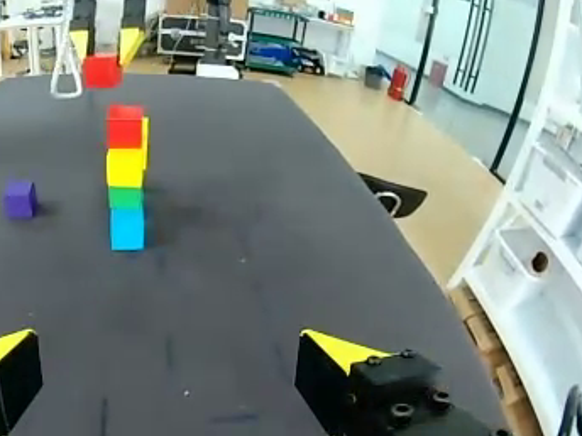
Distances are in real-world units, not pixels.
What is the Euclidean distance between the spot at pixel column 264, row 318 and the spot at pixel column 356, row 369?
Approx. 8.6 inches.
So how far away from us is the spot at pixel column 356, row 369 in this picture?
Approx. 3.1 inches.
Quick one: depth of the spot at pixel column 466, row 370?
Approx. 11.7 inches.
